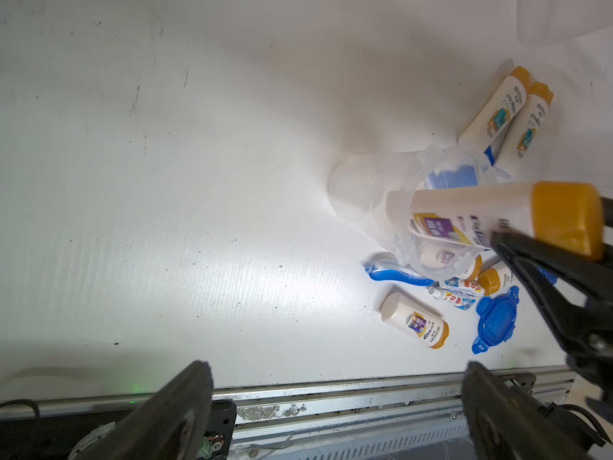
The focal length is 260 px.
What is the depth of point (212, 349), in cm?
26.1
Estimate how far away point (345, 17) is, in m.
0.24
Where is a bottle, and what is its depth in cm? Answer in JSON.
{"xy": [403, 313], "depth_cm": 32.3}
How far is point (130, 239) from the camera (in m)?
0.21
